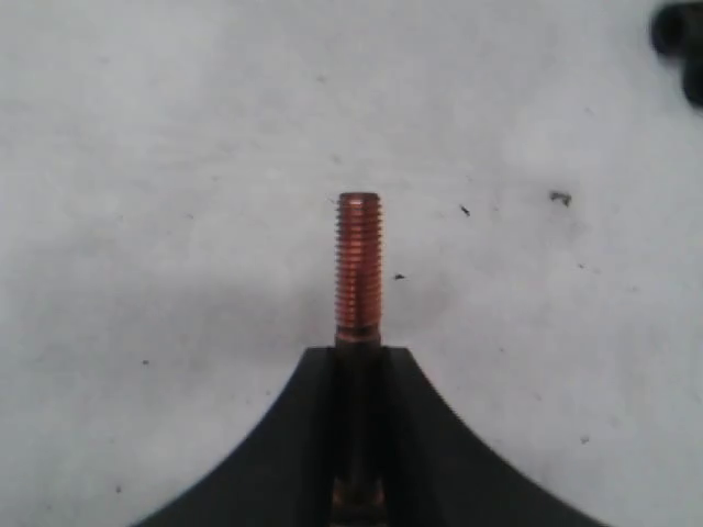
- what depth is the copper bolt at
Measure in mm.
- 104 mm
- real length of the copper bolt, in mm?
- 29 mm
